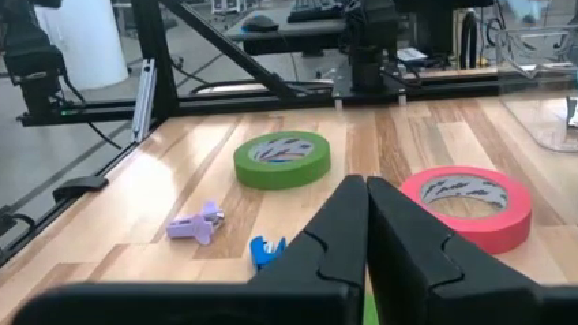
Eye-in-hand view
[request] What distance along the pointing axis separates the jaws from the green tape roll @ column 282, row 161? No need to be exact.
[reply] 37 centimetres
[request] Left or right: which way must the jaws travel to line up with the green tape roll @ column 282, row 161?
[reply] Left
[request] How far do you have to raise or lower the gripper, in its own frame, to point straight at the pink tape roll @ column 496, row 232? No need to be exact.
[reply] Down by 16 centimetres
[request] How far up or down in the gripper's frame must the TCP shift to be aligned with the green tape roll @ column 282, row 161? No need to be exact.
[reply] Down by 18 centimetres
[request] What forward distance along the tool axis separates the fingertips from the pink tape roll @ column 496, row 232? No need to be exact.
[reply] 21 centimetres
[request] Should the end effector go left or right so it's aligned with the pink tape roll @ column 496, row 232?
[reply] Right
